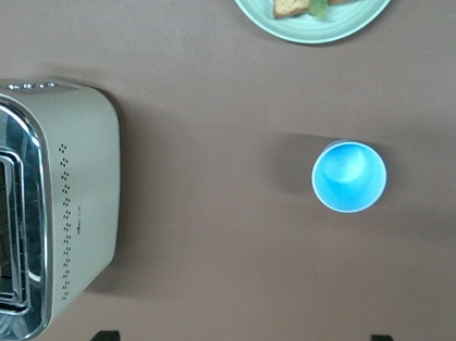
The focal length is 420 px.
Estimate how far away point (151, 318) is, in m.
0.610
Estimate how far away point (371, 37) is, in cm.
48.0
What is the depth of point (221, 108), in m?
0.515
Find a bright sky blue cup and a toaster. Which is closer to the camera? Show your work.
Bright sky blue cup: at (349, 172), depth ~ 52.3 cm
Toaster: at (25, 149), depth ~ 35.8 cm
Comparison: 35.8 < 52.3
Answer: toaster
